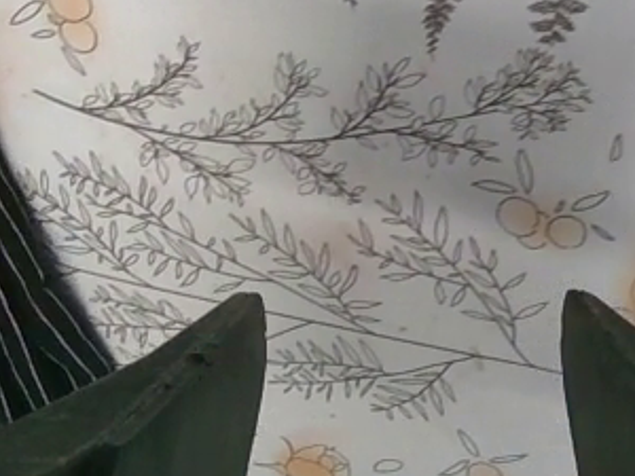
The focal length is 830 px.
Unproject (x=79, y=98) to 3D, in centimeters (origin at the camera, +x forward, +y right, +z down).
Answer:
(19.2, -5.3, -3.1)

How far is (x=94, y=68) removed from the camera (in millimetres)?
187

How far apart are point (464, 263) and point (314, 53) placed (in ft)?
0.183

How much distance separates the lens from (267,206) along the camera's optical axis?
0.625 feet

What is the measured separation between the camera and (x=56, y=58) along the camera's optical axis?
0.189 m

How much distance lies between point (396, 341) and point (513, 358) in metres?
0.028

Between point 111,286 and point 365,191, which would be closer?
point 365,191

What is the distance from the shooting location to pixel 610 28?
14.6 cm

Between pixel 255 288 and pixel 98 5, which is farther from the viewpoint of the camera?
pixel 255 288

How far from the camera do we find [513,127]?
162 millimetres

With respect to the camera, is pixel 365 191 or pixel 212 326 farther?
pixel 365 191

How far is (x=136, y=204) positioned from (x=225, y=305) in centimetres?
7.0

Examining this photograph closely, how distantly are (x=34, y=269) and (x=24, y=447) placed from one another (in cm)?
14.5

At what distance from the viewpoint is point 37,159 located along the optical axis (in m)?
0.205

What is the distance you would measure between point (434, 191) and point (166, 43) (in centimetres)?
6.4

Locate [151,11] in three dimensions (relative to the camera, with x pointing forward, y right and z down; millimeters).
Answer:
(175, -34, -47)

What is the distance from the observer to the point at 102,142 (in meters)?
0.196

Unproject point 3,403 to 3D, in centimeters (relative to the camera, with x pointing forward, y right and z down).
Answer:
(24.9, -8.8, 4.7)

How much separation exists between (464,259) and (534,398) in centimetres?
4.1

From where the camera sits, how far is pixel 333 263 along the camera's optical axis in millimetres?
193

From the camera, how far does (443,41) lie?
15.8 cm

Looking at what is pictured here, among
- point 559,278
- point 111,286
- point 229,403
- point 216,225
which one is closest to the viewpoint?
point 229,403

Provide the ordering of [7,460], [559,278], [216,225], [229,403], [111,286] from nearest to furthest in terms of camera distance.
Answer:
1. [7,460]
2. [229,403]
3. [559,278]
4. [216,225]
5. [111,286]
